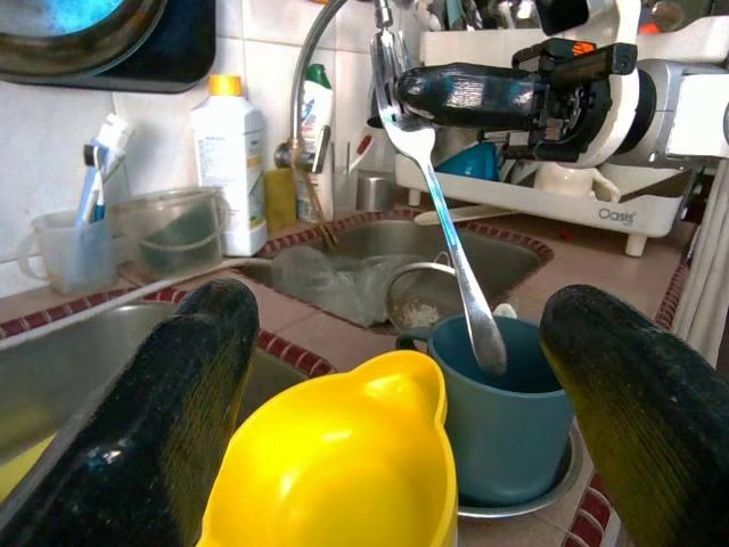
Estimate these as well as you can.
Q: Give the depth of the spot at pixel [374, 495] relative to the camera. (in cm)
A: 22.3 centimeters.
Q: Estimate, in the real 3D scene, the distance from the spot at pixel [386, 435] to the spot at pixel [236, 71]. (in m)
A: 0.574 meters.
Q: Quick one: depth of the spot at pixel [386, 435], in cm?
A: 23.8 centimeters.
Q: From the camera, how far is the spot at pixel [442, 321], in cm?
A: 27.5 centimeters.
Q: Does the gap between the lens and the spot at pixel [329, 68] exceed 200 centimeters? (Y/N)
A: N.
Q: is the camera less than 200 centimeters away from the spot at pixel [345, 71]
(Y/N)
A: Y.
